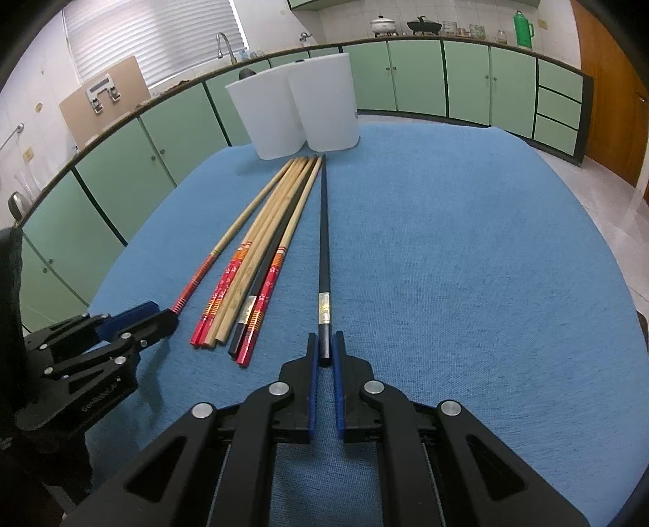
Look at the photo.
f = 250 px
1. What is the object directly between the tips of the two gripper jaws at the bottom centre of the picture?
It is a black chopstick with a silver band.
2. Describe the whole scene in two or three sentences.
A robot gripper reaches over a table covered with a blue cloth, where several chopsticks lie near a white two-part container. Another black gripper is visible at the left edge. Behind the table is a kitchen with pale green cabinets, a dark-edged counter and a window with blinds.
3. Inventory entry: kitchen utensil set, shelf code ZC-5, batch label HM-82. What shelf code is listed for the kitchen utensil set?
Shelf code ZC-5
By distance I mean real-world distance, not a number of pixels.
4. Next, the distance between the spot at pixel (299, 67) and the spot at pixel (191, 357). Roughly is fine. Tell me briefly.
28 cm or so.
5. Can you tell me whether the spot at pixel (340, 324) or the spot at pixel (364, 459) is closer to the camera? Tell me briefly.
The spot at pixel (364, 459).
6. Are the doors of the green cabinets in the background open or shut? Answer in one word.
Shut
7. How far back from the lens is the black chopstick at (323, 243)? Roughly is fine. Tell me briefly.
The camera is 17 cm from the black chopstick at (323, 243).
